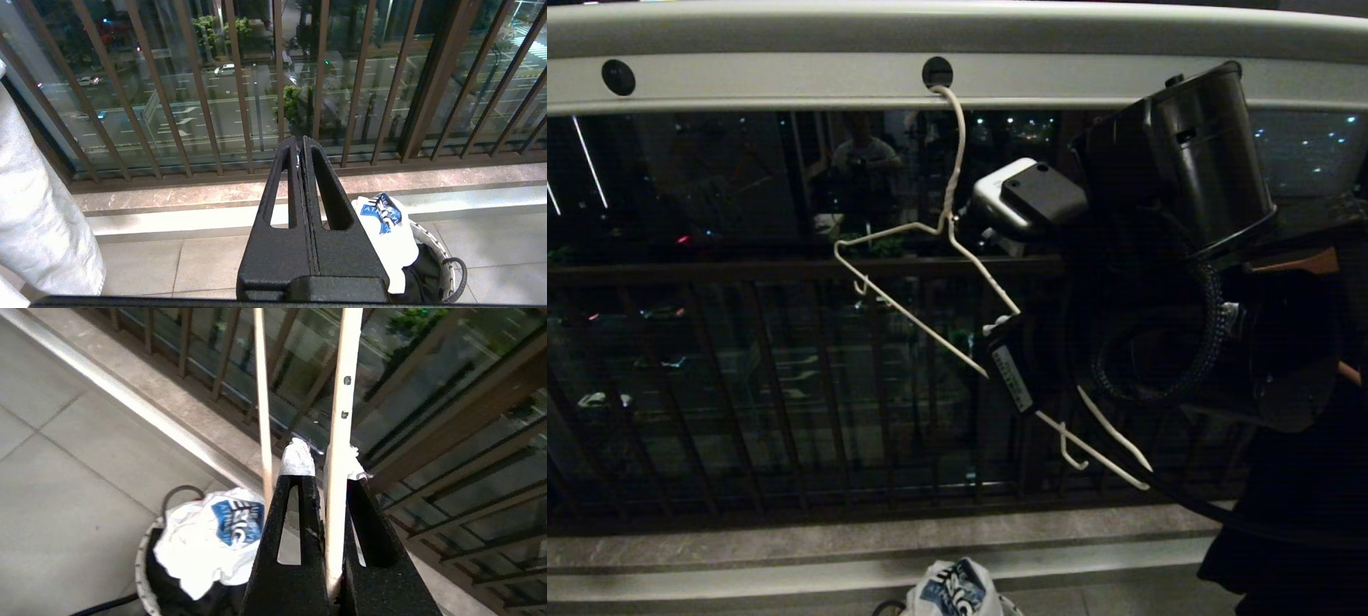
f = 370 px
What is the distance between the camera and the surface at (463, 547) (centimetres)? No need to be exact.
110
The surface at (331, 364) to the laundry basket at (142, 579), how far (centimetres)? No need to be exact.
70
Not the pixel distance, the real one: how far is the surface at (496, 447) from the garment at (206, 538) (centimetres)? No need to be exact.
68
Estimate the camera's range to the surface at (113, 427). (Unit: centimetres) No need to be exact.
141
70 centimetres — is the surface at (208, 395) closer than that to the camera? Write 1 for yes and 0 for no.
0
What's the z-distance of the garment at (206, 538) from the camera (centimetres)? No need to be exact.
90
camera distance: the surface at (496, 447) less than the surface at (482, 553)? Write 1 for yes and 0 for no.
1
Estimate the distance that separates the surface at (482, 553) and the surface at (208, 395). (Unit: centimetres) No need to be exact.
95
